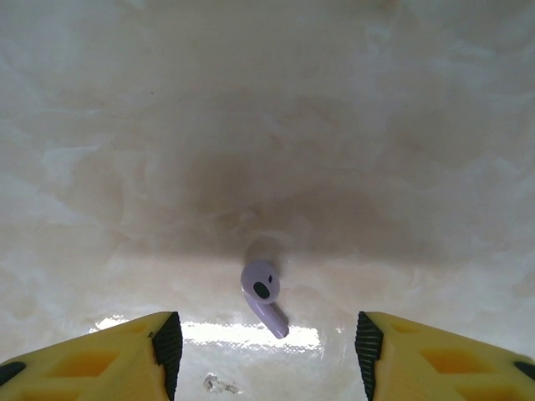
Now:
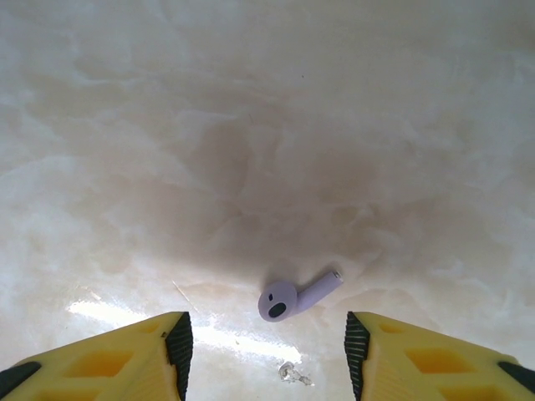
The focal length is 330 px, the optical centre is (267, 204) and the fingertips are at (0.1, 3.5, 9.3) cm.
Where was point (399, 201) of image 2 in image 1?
[279, 198]
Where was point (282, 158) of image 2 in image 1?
[152, 178]
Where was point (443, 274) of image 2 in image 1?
[342, 263]
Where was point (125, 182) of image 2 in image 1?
[13, 229]
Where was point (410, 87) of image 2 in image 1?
[262, 79]
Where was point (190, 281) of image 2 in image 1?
[96, 312]
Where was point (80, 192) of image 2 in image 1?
out of view
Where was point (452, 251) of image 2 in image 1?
[348, 239]
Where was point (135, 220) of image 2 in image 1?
[32, 263]
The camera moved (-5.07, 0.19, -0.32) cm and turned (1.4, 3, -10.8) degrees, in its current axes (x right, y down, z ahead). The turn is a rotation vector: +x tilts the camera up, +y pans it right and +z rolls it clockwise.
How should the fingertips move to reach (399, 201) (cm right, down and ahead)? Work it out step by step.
Match in image 1: (279, 198)
Lens distortion: small
Without the rotation = (279, 198) rotated by (-1.4, -3, 10.8) degrees = (262, 207)
Parallax in x = 262 − 399 = -137 px
Pixels from centre = 262 − 267 = -5 px
Depth = (focal length × move right − pixels from centre × move ahead) ÷ parallax = (330 × (-5.07) − (-5) × (-0.32)) ÷ (-137) = (-1673.1 − 1.6) ÷ (-137) = -1674.7 ÷ (-137) = 12.2 cm
Right of the camera = (x − centre x) × depth ÷ focal length = (399 − 267) × 12.2 ÷ 330 = 4.9 cm
Down from the camera = (y − centre y) × depth ÷ focal length = (201 − 204) × 12.2 ÷ 330 = -0.1 cm
Offset = (right, down, depth) − fingertips = (4.9, -0.1, 12.2) − (0.1, 3.5, 9.3) = (4.8, -3.6, 2.9) cm
Is that point where the fingertips would close? no
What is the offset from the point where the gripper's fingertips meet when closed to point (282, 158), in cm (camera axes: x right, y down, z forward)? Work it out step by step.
Match in image 1: (152, 178)
Lens distortion: small
Without the rotation = (152, 178) rotated by (-1.4, -3, 10.8) degrees = (139, 163)
Parallax in x = 139 − 282 = -143 px
Pixels from centre = 139 − 267 = -128 px
Depth = (focal length × move right − pixels from centre × move ahead) ÷ parallax = (330 × (-5.07) − (-128) × (-0.32)) ÷ (-143) = (-1673.1 − 40.96) ÷ (-143) = -1714.06 ÷ (-143) = 12.0 cm
Right of the camera = (x − centre x) × depth ÷ focal length = (282 − 267) × 12.0 ÷ 330 = 0.5 cm
Down from the camera = (y − centre y) × depth ÷ focal length = (158 − 204) × 12.0 ÷ 330 = -1.7 cm
Offset = (right, down, depth) − fingertips = (0.5, -1.7, 12.0) − (0.1, 3.5, 9.3) = (0.4, -5.2, 2.7) cm
Is that point where the fingertips would close? no
